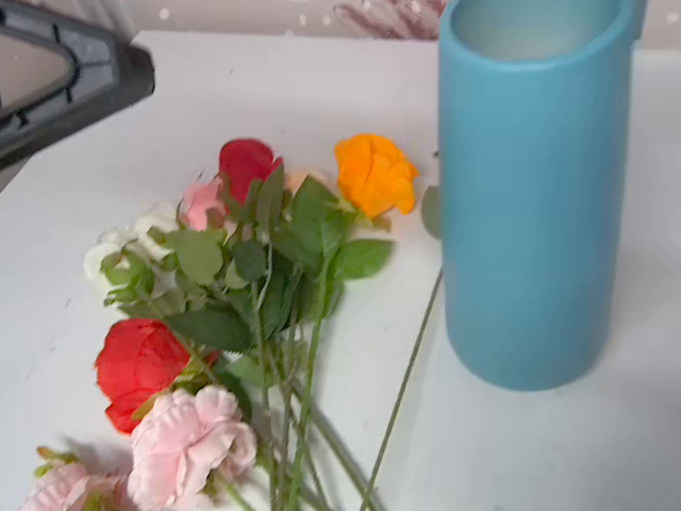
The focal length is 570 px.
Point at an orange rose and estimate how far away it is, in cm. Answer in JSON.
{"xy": [375, 170], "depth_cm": 44.0}
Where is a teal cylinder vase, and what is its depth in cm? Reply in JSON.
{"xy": [539, 25], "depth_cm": 24.7}
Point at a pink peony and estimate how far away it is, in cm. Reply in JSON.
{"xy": [194, 435], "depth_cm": 34.4}
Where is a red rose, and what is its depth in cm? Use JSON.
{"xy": [143, 357], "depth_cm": 39.1}
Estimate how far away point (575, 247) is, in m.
0.26
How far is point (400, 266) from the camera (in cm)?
44.0
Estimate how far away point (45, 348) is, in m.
0.48
